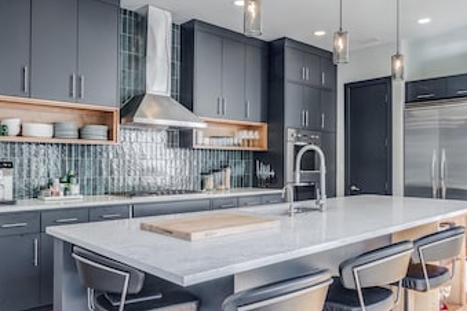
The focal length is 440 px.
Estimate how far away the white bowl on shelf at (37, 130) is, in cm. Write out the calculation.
Opposite edges: (21, 129), (53, 131)
Actual span ≈ 27.4 cm
Span in pixels = √((53 − 21)² + (131 − 129)²) = 32 px
Depth = focal length × actual span / span in pixels = 440 × 27.4 / 32 = 376.8 cm
